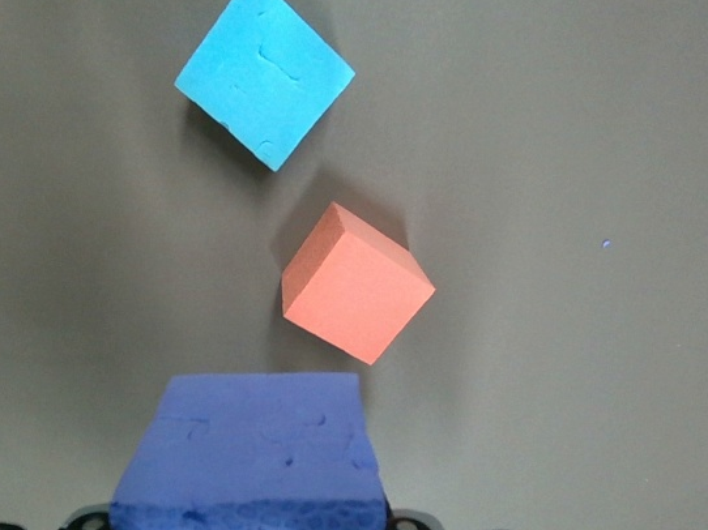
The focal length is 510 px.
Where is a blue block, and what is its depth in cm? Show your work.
Location: (263, 72)
Endpoints: (212, 28), (316, 118)
Apparent span = √((316 - 212)² + (118 - 28)²) = 138 px
Actual span ≈ 6.0 cm
Distance from the camera = focal length · actual span / apparent span = 510 · 6.0 / 138 = 22.2 cm
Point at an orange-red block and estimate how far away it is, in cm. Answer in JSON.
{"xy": [353, 286], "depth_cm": 27.4}
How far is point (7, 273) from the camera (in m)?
0.328
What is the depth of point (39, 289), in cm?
33.3
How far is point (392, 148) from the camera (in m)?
0.300
